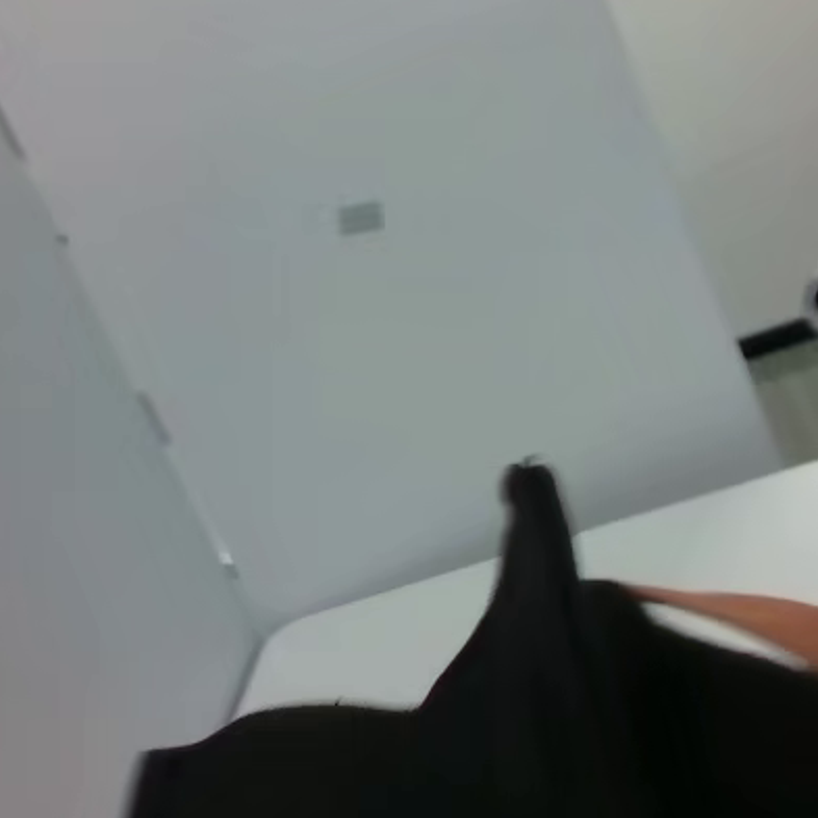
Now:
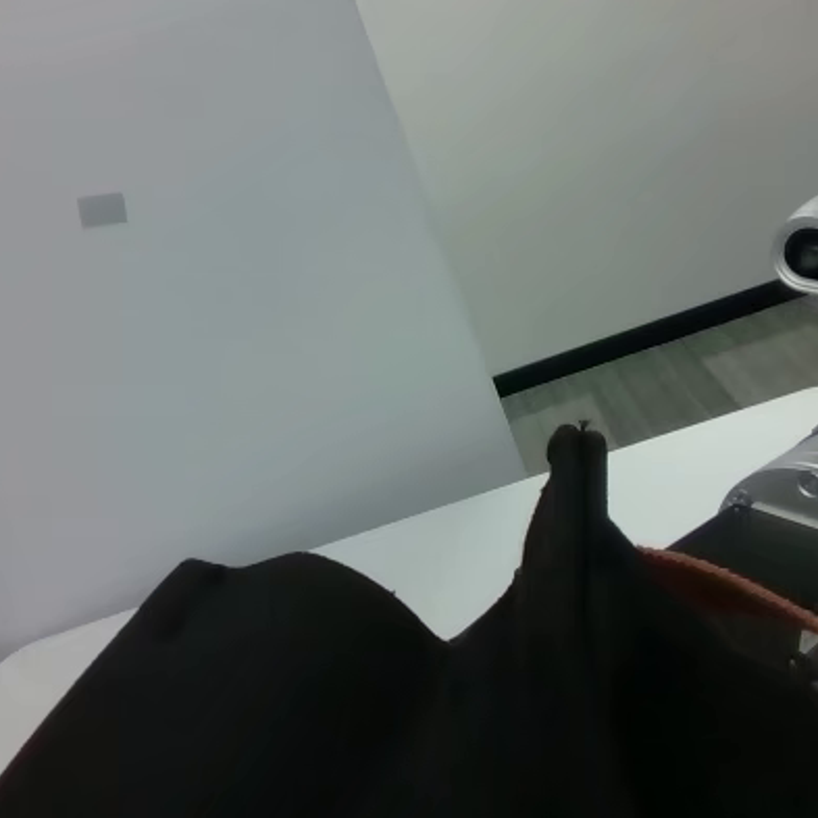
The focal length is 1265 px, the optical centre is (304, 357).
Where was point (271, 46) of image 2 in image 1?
[520, 55]
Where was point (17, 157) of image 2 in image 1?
[279, 172]
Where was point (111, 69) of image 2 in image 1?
[365, 86]
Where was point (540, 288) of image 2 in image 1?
[780, 251]
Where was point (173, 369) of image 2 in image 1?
[425, 366]
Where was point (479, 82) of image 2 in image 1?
[713, 40]
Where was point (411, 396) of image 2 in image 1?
[661, 389]
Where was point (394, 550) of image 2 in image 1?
[647, 542]
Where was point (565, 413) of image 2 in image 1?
[808, 380]
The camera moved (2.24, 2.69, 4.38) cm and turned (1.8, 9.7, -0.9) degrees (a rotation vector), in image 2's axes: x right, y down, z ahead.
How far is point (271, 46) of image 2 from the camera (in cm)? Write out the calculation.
Match in image 1: (520, 55)
Lens distortion: small
With the camera's turn undone = (520, 55) rotated by (-1.8, -9.7, 0.9) degrees = (307, 103)
Disparity in y = 103 - 46 = 57 px
Pixels from centre = 103 - 357 = -254 px
Depth = (focal length · move down - pixels from centre · move ahead) / disparity = (1265 · 2.69 - (-254) · 4.38) / 57 = (3402.85 - (-1112.52)) / 57 = 4515.37 / 57 = 79.2 cm
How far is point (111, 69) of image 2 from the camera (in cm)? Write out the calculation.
Match in image 1: (365, 86)
Lens distortion: small
With the camera's turn undone = (365, 86) rotated by (-1.8, -9.7, 0.9) degrees = (154, 125)
Disparity in y = 125 - 69 = 56 px
Pixels from centre = 125 - 357 = -232 px
Depth = (focal length · move down - pixels from centre · move ahead) / disparity = (1265 · 2.69 - (-232) · 4.38) / 56 = (3402.85 - (-1016.16)) / 56 = 4419.01 / 56 = 78.9 cm
